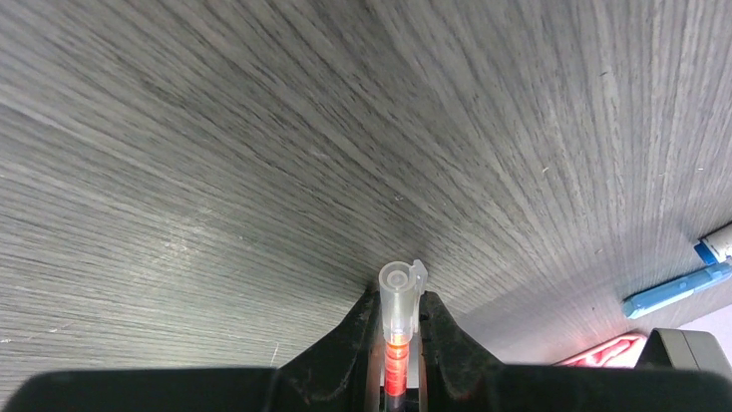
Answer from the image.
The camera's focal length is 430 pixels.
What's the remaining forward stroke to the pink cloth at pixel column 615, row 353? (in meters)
roughly 0.140 metres
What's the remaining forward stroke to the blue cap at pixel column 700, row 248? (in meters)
roughly 0.067 metres
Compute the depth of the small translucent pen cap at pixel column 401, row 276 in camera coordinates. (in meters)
roughly 0.133 metres
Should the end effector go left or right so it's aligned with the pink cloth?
right
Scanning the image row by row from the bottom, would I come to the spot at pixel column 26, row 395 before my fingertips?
yes
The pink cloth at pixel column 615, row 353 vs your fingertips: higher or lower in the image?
lower
